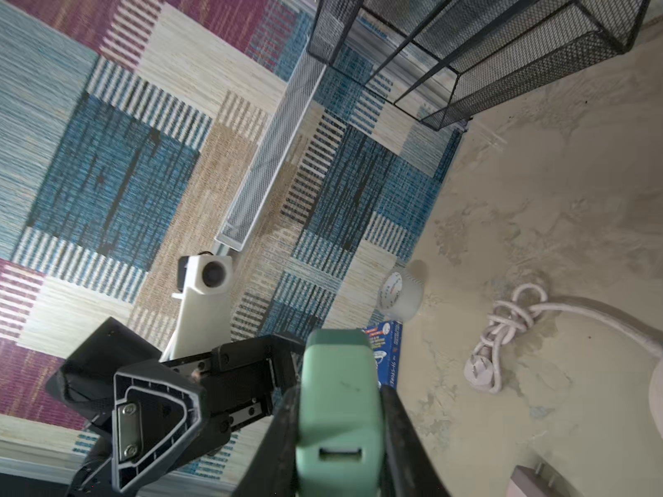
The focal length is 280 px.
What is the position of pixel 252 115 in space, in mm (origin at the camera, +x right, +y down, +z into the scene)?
(-168, -266, 597)

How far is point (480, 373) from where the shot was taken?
1.126 ft

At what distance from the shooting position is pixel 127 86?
0.538 meters

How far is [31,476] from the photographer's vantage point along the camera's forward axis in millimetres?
562

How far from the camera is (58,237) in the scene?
0.544 metres

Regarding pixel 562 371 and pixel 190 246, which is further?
pixel 190 246

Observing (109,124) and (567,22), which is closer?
(567,22)

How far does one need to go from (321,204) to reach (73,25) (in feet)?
1.767

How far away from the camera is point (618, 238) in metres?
0.284

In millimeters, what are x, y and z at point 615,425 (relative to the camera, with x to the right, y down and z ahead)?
(246, 143, 237)

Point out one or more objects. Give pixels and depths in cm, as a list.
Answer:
- plug (339, 409): 7.4 cm

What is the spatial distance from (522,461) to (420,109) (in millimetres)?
655

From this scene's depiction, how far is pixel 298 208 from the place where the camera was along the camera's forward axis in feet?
2.111

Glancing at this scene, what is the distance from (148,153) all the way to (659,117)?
76.6 cm

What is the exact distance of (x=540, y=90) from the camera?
467mm

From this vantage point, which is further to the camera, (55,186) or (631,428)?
(55,186)

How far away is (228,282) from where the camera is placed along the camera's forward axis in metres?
0.253

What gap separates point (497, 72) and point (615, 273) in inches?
15.45
